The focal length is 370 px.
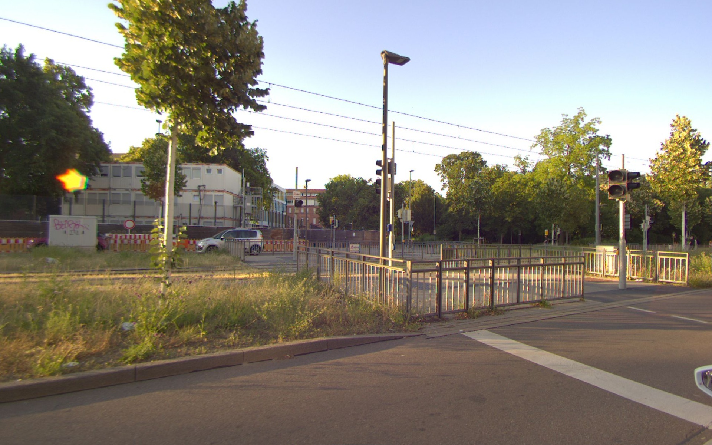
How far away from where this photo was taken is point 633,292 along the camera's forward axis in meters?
8.90

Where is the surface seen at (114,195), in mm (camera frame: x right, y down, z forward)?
(-26133, -3076, 39137)

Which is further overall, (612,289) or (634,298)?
(612,289)

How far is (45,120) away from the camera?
28990 mm

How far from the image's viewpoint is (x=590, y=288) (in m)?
9.12

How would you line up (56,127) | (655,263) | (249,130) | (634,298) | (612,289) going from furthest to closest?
(56,127)
(655,263)
(612,289)
(634,298)
(249,130)

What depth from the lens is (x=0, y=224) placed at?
26.4 meters

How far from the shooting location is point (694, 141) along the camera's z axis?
1610cm

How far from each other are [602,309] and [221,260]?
14.2 meters

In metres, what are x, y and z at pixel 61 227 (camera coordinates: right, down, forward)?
(-17.15, 0.14, 21.03)

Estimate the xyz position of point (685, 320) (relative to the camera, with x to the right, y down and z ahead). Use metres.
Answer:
(5.61, 1.57, 6.26)

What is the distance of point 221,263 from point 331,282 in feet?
28.9

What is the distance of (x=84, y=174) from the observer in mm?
38933

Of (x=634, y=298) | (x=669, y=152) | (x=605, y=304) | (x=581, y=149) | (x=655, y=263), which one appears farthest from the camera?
(x=581, y=149)

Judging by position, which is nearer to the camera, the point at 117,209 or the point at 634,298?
the point at 634,298

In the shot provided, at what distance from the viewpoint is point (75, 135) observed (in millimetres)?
32647

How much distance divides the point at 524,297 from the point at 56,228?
24.8m

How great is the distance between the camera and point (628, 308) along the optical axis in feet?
23.0

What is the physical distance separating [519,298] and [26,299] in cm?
874

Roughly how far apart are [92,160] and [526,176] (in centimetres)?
6241

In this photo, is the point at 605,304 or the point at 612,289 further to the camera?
the point at 612,289

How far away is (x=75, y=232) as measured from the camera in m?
21.4

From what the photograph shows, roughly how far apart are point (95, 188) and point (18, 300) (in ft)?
131
